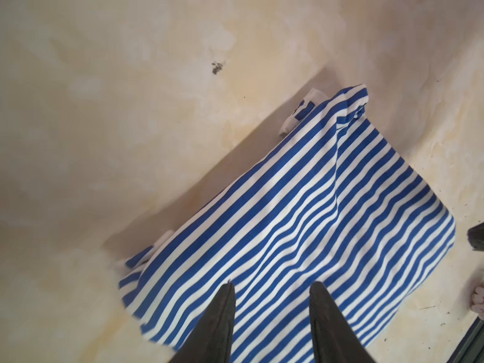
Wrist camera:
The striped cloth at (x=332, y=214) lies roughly 3.2 inches from the fingertips.
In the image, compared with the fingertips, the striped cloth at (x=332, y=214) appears higher.
